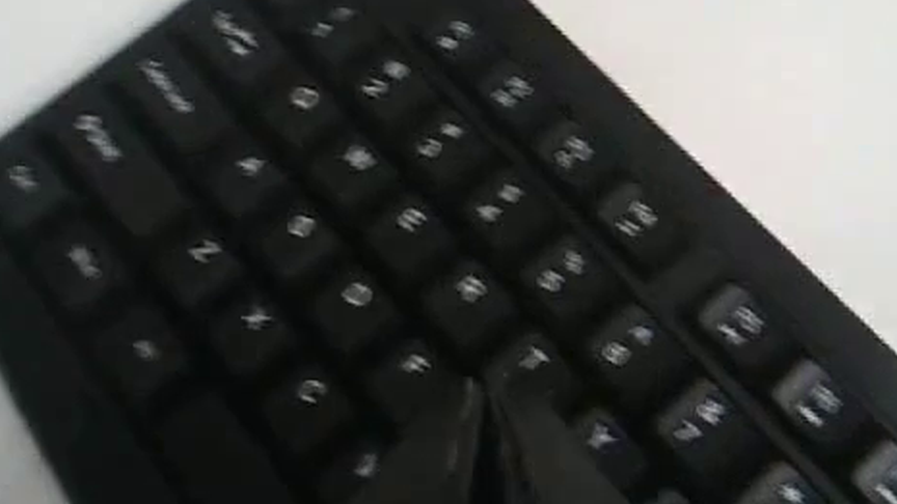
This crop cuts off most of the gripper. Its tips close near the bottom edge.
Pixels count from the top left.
The along-axis distance from the fingertips to the keyboard at (350, 190) works out to 0.093 metres.
In tool coordinates, the vertical delta from the gripper's pointing axis to the keyboard at (350, 190) is 0.010 metres up.
The off-center distance of the keyboard at (350, 190) from the gripper centerline is 0.026 metres to the left.
